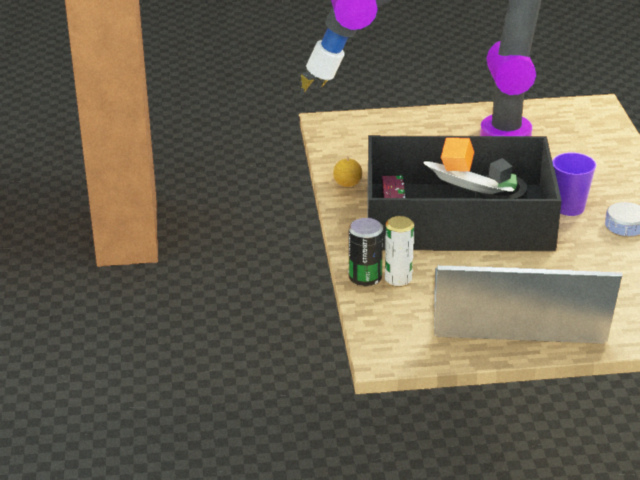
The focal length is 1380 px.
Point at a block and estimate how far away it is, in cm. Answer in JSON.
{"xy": [457, 154], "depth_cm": 285.0}
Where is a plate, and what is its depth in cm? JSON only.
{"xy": [467, 175], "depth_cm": 291.6}
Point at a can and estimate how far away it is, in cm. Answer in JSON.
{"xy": [399, 251], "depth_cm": 263.3}
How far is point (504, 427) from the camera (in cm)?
348.9
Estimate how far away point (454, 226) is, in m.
2.752
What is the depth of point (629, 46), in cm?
530.4
